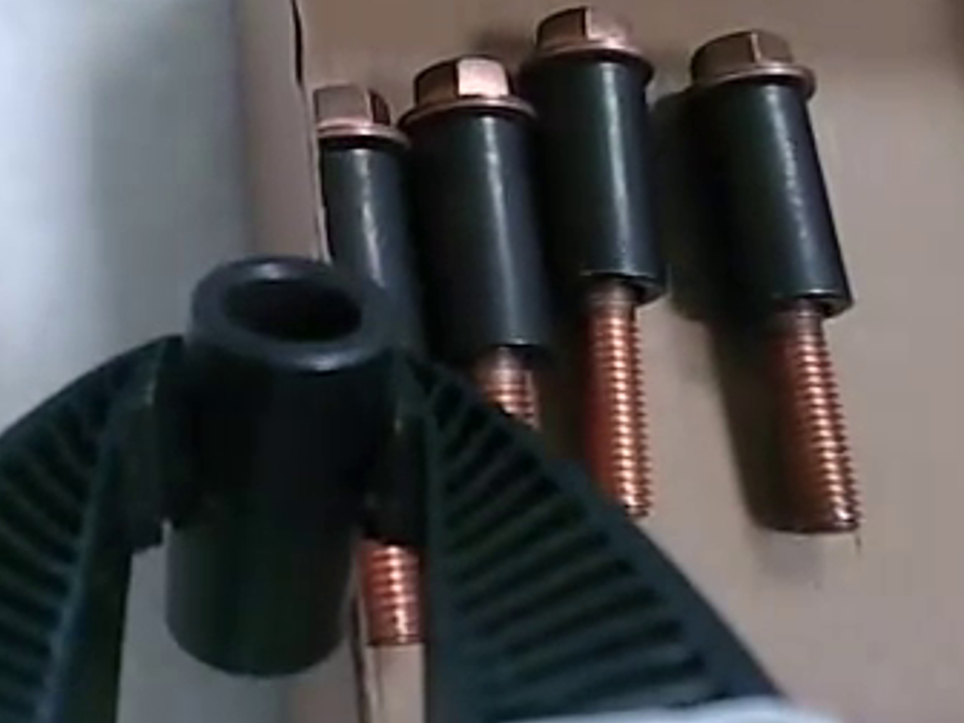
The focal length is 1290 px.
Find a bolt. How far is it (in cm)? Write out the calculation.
Position in the image: (753, 90)
Edges: (742, 31), (829, 532)
Span in the image = √((829 − 742)² + (532 − 31)²) = 508 px
Actual span ≈ 7.8 cm
Depth = focal length × actual span ÷ span in the image = 1290 × 7.8 ÷ 508 = 19.8 cm
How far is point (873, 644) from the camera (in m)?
0.188
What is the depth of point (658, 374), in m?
0.199
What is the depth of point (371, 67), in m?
0.212
